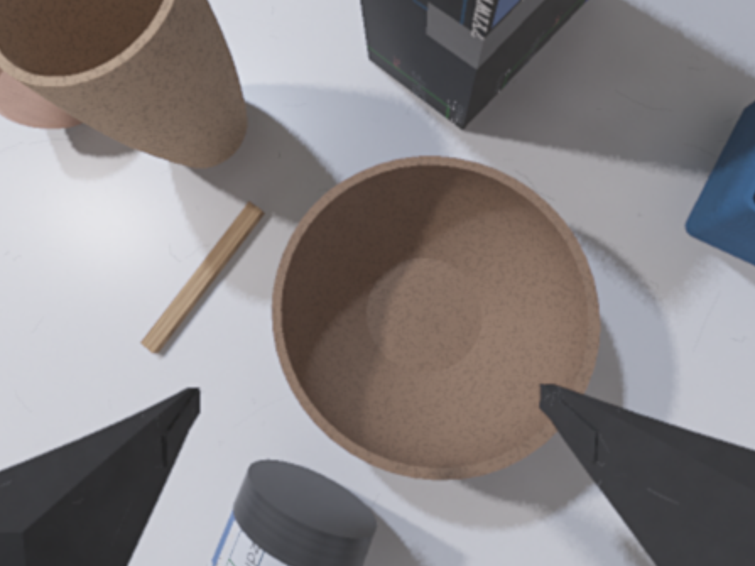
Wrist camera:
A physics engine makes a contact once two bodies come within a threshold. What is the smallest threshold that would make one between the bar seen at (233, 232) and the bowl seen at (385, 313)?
48 millimeters
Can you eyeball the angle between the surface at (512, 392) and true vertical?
40°
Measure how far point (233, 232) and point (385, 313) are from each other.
94 millimeters
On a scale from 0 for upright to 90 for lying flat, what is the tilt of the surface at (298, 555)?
79°
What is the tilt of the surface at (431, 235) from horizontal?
38°
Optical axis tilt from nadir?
9°
